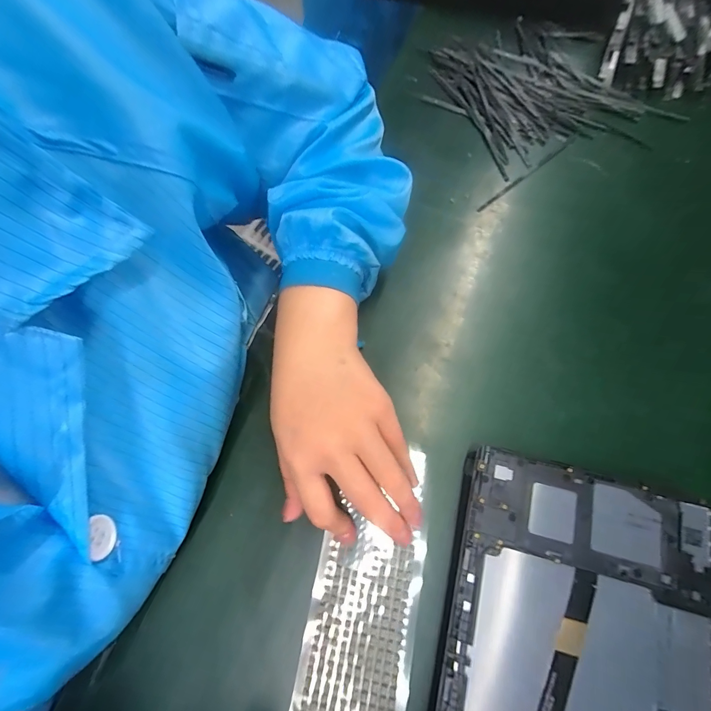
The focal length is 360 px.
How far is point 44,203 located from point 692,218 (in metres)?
0.47

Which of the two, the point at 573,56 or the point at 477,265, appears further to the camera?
the point at 573,56

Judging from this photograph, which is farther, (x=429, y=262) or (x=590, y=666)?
(x=429, y=262)

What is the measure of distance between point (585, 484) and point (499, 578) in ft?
0.27

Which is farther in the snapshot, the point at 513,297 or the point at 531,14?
the point at 531,14

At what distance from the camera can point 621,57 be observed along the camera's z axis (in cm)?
35.8

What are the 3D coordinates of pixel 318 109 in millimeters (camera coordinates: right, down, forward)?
(-25, -164, 240)

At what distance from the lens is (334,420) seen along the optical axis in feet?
0.69

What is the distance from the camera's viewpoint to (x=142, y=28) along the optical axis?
0.16m

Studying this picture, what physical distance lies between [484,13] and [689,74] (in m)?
0.22

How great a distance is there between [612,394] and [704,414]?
63mm

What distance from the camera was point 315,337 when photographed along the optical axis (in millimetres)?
226

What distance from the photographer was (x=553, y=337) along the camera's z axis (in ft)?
0.95

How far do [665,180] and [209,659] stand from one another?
0.55 meters

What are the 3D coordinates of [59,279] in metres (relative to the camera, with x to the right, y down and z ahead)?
(-0.116, -0.030, 0.140)

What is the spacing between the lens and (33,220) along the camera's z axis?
0.14 meters

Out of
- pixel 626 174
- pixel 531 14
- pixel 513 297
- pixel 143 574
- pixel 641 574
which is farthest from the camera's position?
pixel 531 14

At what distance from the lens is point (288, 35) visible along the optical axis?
0.765 ft

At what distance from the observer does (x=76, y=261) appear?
0.14 m

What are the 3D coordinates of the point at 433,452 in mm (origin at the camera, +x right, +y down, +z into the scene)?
(59, 73, 272)

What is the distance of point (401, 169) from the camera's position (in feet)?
0.83

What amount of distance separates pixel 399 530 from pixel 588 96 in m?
0.45

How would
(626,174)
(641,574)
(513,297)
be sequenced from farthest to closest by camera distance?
(626,174), (513,297), (641,574)
